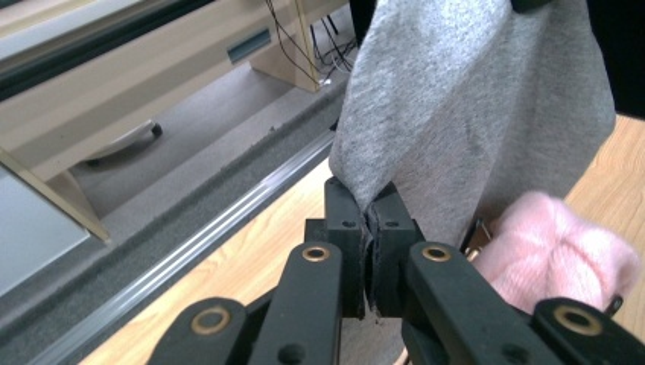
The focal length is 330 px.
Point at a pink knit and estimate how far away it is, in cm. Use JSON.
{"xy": [551, 256], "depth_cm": 14.0}
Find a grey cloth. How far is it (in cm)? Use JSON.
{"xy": [478, 117], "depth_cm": 13.9}
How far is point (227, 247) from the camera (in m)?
0.42
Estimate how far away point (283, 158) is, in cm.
140.2
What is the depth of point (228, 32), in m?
1.26
